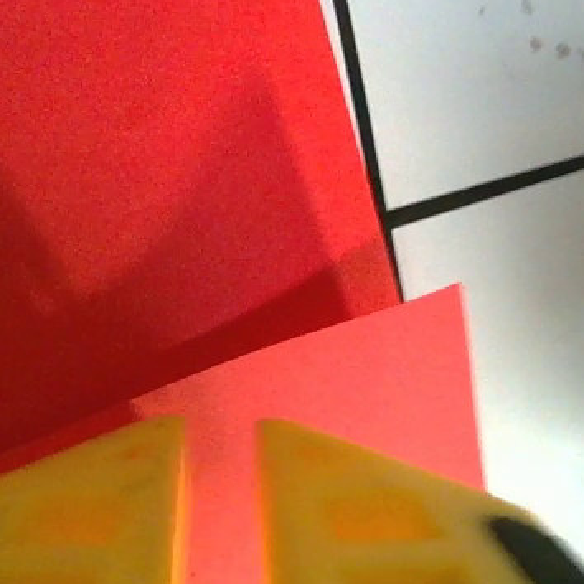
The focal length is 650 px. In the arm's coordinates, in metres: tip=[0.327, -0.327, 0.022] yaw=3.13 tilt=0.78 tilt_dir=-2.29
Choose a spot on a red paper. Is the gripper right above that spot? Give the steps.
Red paper: pixel (22, 142)
Spot straight below the gripper: (175, 433)
Gap right in the picture ≈ -0.027 m
Gap up in the picture ≈ 0.044 m
Picture right, in the arm's axes = (cos(yaw), sin(yaw)) = (cos(3.13), sin(3.13)) = (-1.000, 0.012)
Picture up, in the arm's axes = (-sin(yaw), cos(yaw)) = (-0.012, -1.000)
Move = gap right * picture right + gap up * picture up = -0.027 * (-1.000, 0.012) + 0.044 * (-0.012, -1.000) = (0.026, -0.044) m
Goal = tip + move = (0.327, -0.327) + (0.026, -0.044) = (0.353, -0.371) m
Length of the move = sqrt(0.026^2 + (-0.044)^2) = 0.051 m
Lined up (within 0.02 m)? 0.051 >= 0.02, so no
